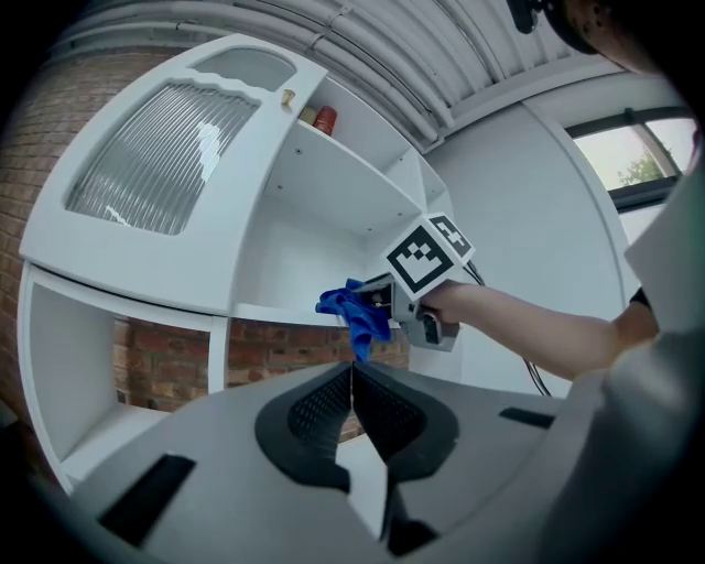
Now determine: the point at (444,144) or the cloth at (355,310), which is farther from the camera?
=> Farther: the point at (444,144)
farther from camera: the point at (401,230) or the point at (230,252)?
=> I think the point at (401,230).
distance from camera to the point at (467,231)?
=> About 35.2 in.
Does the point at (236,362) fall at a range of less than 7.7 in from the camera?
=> No
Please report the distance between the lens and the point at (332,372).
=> It's 3.6 in away.
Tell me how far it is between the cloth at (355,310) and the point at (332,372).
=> Estimated: 5.5 in.
